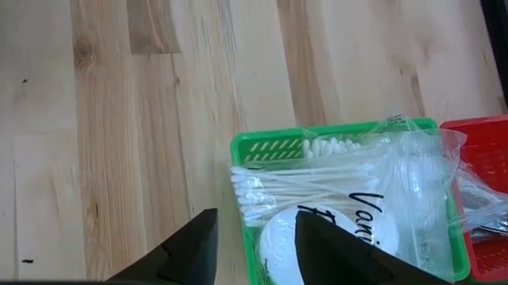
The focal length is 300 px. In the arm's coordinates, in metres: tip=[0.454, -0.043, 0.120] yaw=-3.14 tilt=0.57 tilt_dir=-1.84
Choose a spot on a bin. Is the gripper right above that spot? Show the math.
Bin: at (279, 147)
Going straight down, the gripper lands at: (213, 222)
Error right in the picture: about 0.036 m
Error up in the picture: about 0.048 m
Picture right, in the arm's axes = (cos(yaw), sin(yaw)) = (cos(-3.14), sin(-3.14)) = (-1.000, -0.002)
Picture up, in the arm's axes = (-sin(yaw), cos(yaw)) = (0.002, -1.000)
Move = error right * picture right + error up * picture up = 0.036 * (-1.000, -0.002) + 0.048 * (0.002, -1.000) = (-0.036, -0.048) m
New position = tip + move = (0.454, -0.043) + (-0.036, -0.048) = (0.418, -0.091) m
Distance to move = sqrt((-0.036)^2 + (-0.048)^2) = 0.060 m
Lined up (within 0.02 m)? 0.060 >= 0.02, so no
